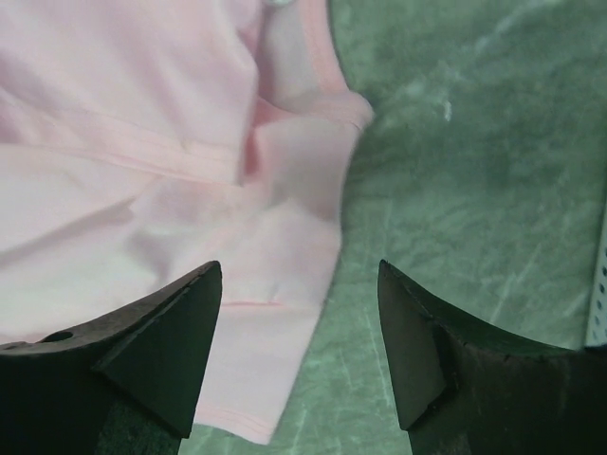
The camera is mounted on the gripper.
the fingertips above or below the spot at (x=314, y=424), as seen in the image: Above
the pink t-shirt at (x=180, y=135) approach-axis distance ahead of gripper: 7.6 centimeters
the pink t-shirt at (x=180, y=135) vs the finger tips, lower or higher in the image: Higher
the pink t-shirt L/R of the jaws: Left
